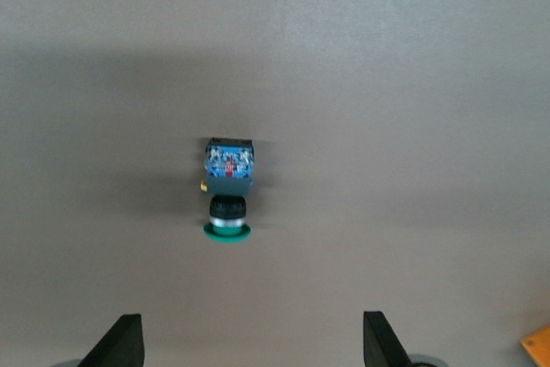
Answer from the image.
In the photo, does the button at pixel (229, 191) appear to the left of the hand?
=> yes
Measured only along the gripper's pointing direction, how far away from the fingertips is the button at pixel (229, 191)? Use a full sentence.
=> The button at pixel (229, 191) lies ahead of the gripper tips, along the gripper axis, by 12.6 centimeters.
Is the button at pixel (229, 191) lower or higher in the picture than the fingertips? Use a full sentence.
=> In the picture, the button at pixel (229, 191) appears higher than the fingertips.
